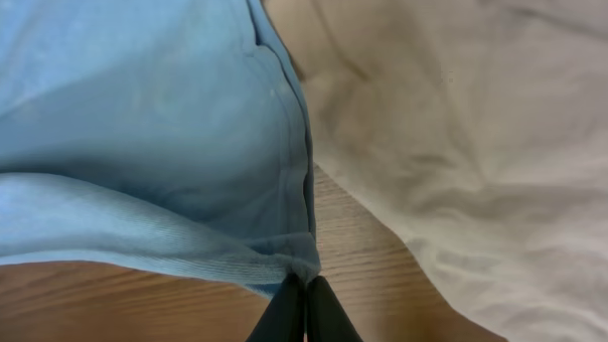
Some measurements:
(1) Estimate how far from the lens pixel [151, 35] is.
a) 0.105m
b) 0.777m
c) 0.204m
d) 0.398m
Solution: c
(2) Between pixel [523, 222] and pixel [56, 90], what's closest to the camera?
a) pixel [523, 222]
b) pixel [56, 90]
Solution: a
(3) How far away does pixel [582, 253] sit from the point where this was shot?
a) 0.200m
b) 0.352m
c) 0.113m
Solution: a
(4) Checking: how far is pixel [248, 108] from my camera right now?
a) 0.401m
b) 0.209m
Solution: b
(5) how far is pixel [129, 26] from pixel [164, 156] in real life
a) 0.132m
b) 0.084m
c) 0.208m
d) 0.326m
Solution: b
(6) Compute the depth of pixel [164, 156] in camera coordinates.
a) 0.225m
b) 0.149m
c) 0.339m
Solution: a
